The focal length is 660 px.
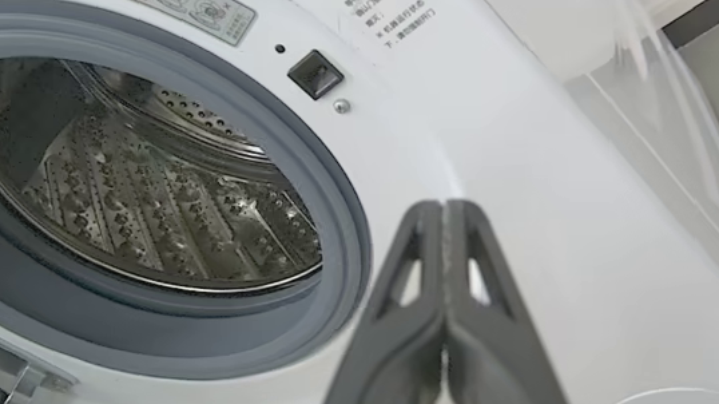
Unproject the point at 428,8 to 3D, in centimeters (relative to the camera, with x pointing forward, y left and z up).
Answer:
(29.5, -3.1, 8.8)

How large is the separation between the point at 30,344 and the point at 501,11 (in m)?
0.49

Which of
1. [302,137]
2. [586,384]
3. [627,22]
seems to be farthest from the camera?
[627,22]

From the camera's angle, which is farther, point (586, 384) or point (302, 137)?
point (586, 384)

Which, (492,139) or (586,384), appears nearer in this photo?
(492,139)

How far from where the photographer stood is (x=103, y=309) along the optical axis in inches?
23.78

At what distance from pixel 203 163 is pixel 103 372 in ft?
1.16

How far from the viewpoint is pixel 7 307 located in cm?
55.0

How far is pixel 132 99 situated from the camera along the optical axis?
34.64 inches

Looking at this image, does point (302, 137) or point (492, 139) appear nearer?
point (492, 139)

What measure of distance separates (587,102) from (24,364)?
1.698 ft

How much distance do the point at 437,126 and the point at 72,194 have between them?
0.55 meters

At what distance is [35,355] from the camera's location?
1.941 ft

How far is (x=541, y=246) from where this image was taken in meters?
0.39

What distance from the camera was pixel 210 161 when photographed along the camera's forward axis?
899 mm

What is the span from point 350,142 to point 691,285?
0.762 feet

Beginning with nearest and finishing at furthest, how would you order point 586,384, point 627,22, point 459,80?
1. point 459,80
2. point 586,384
3. point 627,22

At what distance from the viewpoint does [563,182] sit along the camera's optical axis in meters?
0.35

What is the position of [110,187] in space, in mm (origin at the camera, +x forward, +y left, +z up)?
(787, 283, 17)

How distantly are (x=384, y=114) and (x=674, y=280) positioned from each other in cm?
21.1

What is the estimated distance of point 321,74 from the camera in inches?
13.86

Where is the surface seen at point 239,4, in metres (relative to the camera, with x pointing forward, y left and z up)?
(0.331, 0.059, 0.098)

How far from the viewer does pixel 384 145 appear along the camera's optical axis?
1.237 ft
